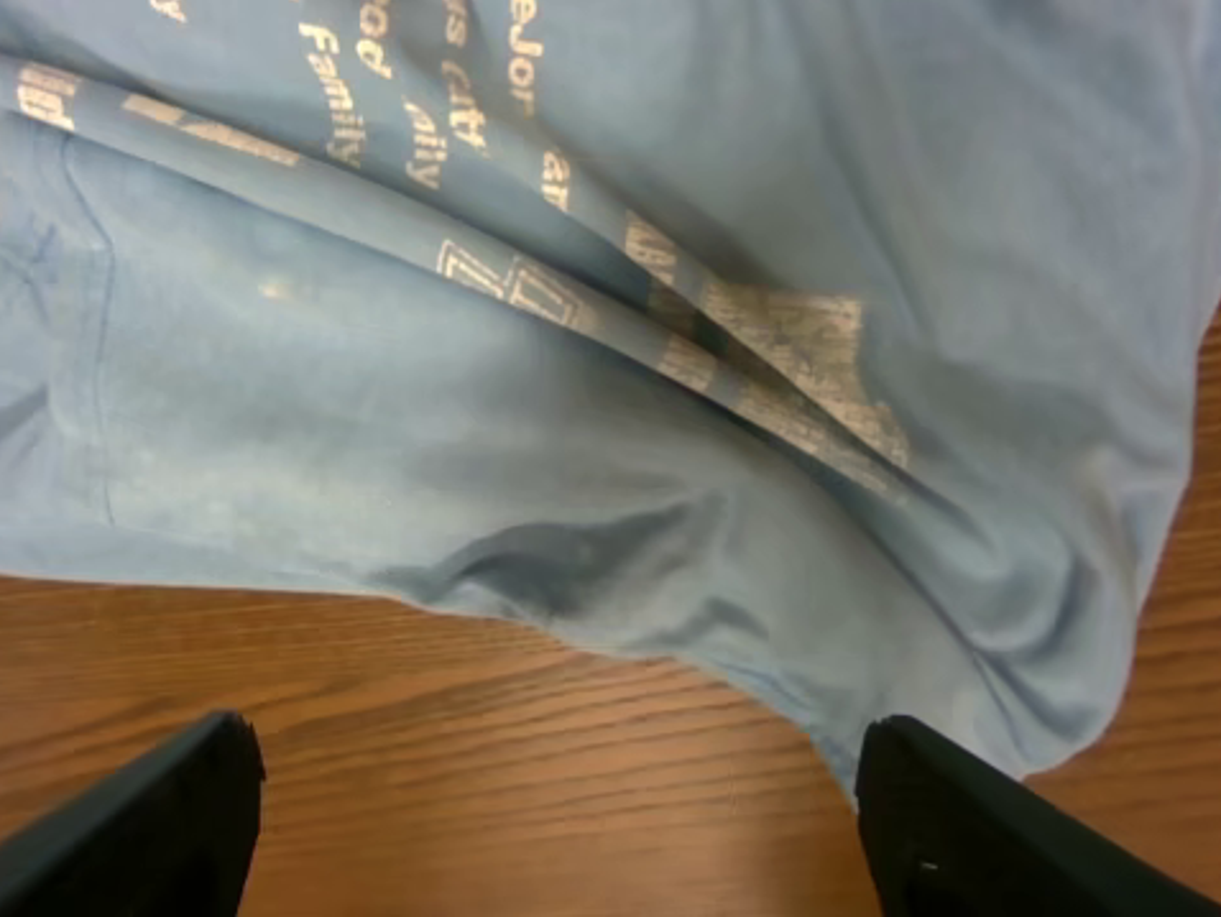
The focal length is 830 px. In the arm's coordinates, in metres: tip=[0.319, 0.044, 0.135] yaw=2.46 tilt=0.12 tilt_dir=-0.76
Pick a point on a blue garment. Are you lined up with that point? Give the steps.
Blue garment: pixel (624, 320)
Where the gripper would land: (621, 368)
Offset right in the picture: about 0.001 m
Offset up in the picture: about 0.013 m
Picture right, in the arm's axes = (cos(yaw), sin(yaw)) = (cos(2.46), sin(2.46)) = (-0.777, 0.630)
Picture up, in the arm's axes = (-sin(yaw), cos(yaw)) = (-0.630, -0.777)
Move = offset right * picture right + offset up * picture up = 0.001 * (-0.777, 0.630) + 0.013 * (-0.630, -0.777) = (-0.009, -0.009) m
Goal = tip + move = (0.319, 0.044) + (-0.009, -0.009) = (0.310, 0.035) m
Distance to move = sqrt((-0.009)^2 + (-0.009)^2) = 0.013 m
Lined up (within 0.02 m)? 0.013 < 0.02, so yes
